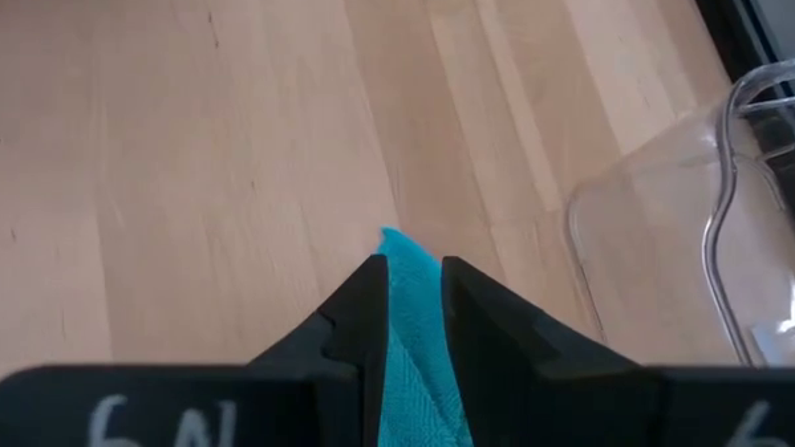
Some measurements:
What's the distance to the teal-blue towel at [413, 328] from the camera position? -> 19.8 cm
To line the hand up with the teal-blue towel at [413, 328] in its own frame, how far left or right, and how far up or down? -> 0.4 cm to the right; 6.5 cm down
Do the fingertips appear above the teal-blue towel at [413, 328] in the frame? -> yes
